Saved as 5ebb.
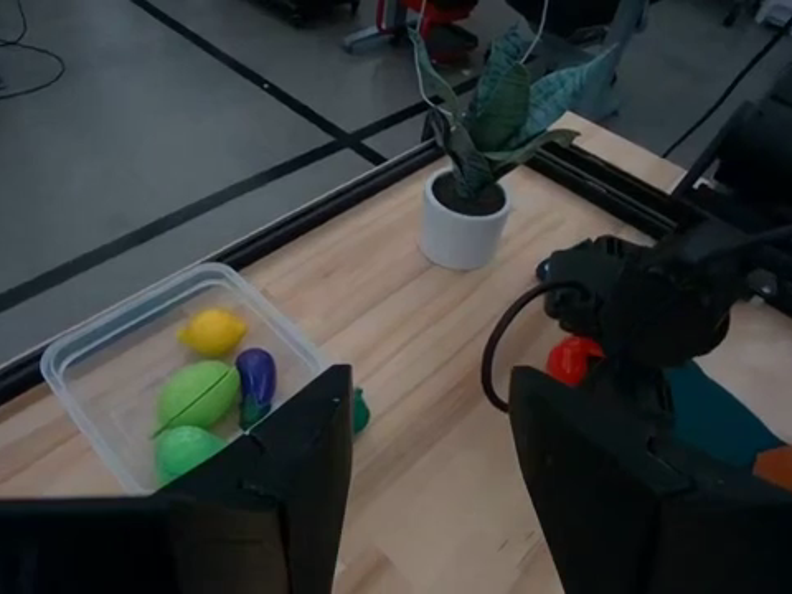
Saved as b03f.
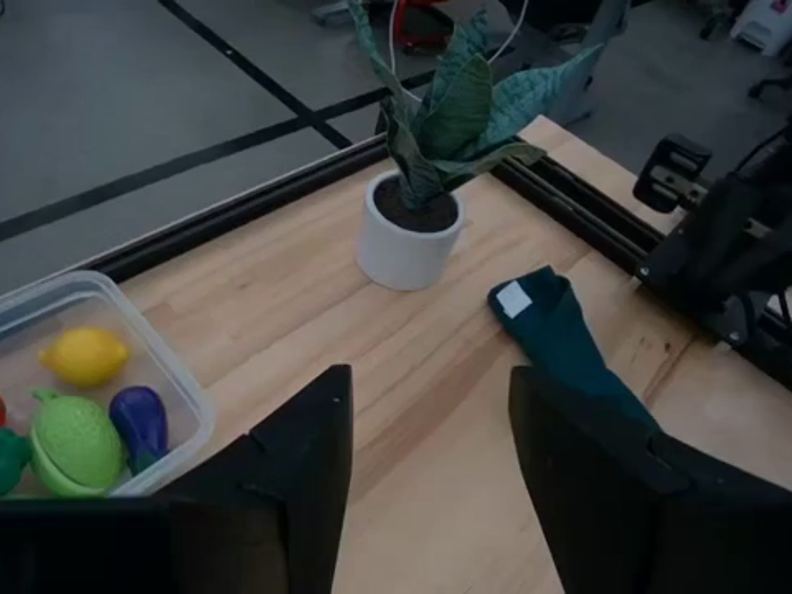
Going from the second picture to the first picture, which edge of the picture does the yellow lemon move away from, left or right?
left
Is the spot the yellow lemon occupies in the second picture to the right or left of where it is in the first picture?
left
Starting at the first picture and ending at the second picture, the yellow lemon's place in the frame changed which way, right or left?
left
